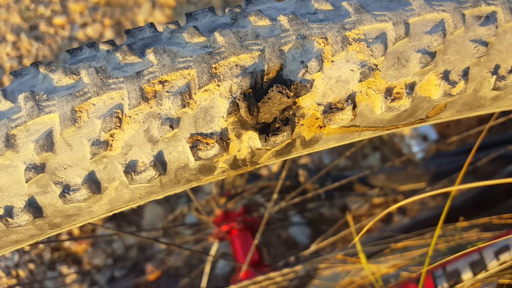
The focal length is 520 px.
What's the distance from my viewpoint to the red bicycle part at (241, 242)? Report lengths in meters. Close to 0.461 meters.
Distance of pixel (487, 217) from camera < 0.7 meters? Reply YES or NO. YES
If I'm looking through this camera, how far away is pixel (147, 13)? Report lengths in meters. 0.505 meters from the camera.
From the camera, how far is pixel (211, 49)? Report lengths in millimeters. 297 millimeters.
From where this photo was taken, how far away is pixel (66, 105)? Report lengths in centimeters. Looks like 28.9 centimeters.
